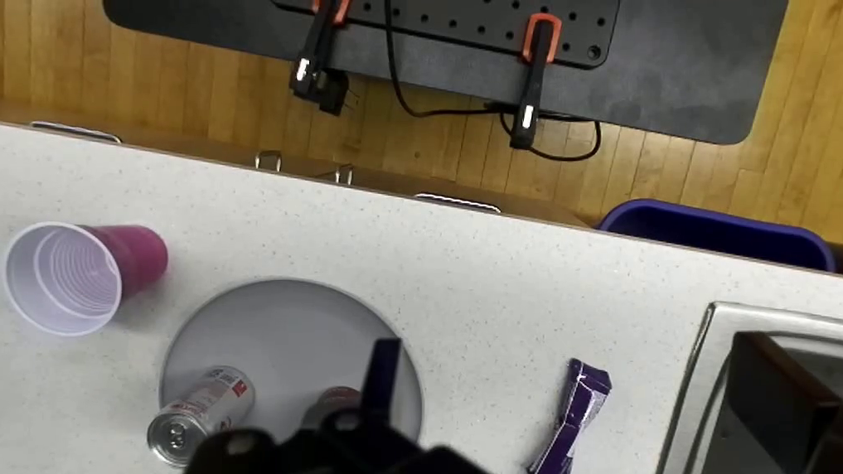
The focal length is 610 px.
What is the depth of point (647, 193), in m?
1.41
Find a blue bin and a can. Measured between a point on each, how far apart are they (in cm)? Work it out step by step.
Blue bin: at (644, 218), depth: about 96.7 cm
Can: at (210, 408), depth: about 52.9 cm
Gap in the image plane: about 56.2 cm
Depth gap = 96.7 - 52.9 = 43.8 cm
Distance = sqrt(gap in the image plane^2 + depth gap^2) = sqrt(56.2^2 + 43.8^2) = 71.3 cm
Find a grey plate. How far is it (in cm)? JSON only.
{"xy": [287, 330], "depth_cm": 60.0}
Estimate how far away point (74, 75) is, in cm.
138.9
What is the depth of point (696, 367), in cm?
60.2
